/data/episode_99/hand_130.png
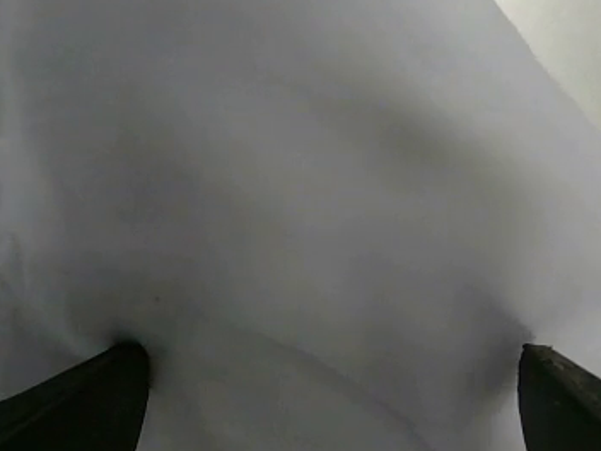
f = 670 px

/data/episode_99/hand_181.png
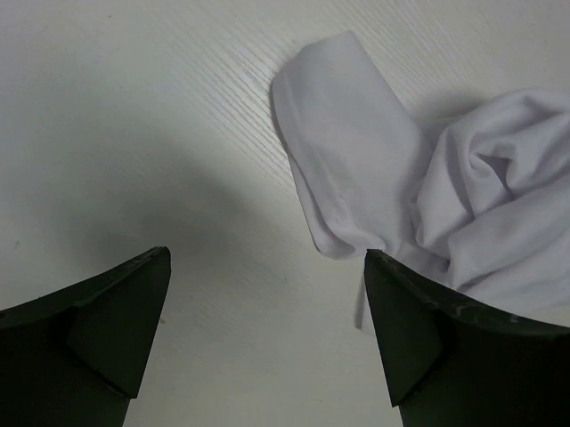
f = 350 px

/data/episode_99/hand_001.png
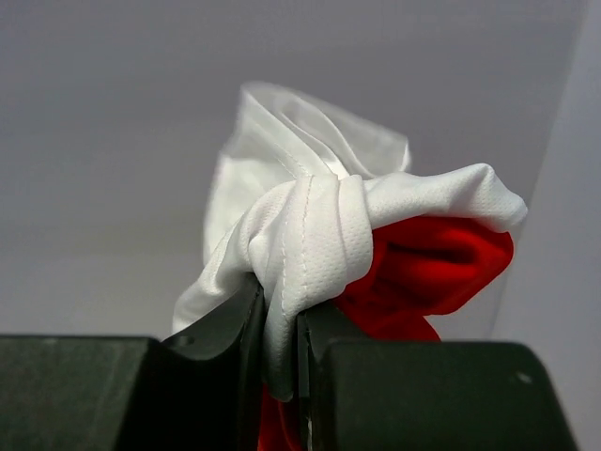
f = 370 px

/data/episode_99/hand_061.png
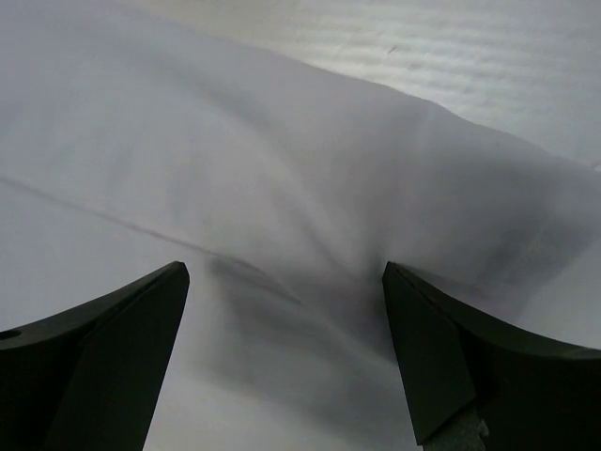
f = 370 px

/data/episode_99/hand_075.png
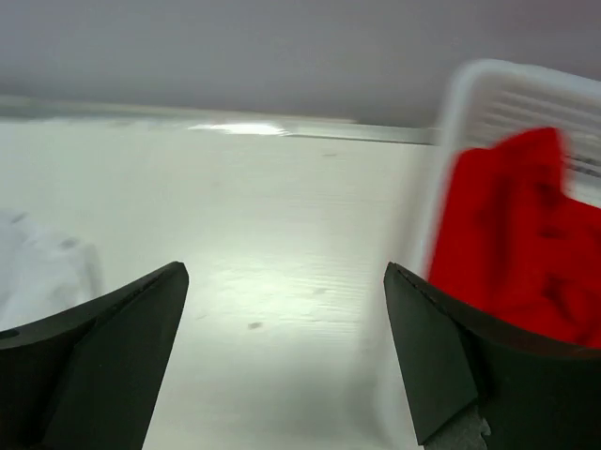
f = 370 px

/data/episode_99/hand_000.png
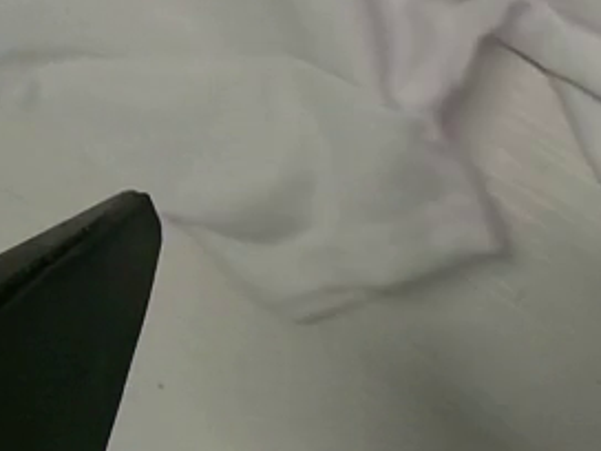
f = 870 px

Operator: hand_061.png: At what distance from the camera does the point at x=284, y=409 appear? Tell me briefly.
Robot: Looks like 181 mm.
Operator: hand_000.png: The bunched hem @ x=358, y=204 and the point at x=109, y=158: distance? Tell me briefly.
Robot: It's about 92 mm.
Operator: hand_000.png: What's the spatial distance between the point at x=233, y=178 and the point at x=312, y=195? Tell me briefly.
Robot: It's about 29 mm.
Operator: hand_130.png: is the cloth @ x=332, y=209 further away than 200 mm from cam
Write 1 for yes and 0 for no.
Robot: 0
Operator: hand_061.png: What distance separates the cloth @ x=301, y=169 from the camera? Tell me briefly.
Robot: Depth: 150 mm.
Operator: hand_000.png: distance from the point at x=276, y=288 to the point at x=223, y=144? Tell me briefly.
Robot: approx 50 mm
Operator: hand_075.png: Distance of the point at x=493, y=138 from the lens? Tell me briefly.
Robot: Roughly 363 mm.
